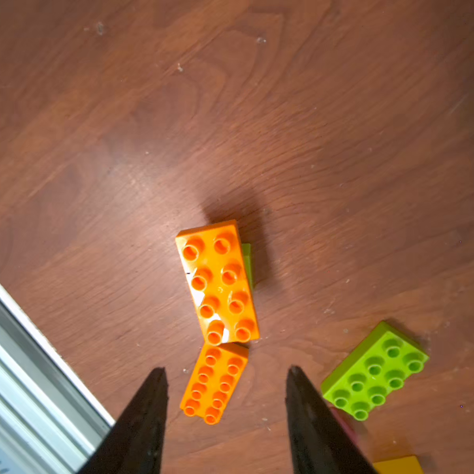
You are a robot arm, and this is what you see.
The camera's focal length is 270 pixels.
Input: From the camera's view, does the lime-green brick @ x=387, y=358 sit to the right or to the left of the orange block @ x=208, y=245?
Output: Right
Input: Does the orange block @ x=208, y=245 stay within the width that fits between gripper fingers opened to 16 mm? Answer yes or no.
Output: No
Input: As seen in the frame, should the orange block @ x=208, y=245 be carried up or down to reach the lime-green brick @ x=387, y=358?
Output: Down
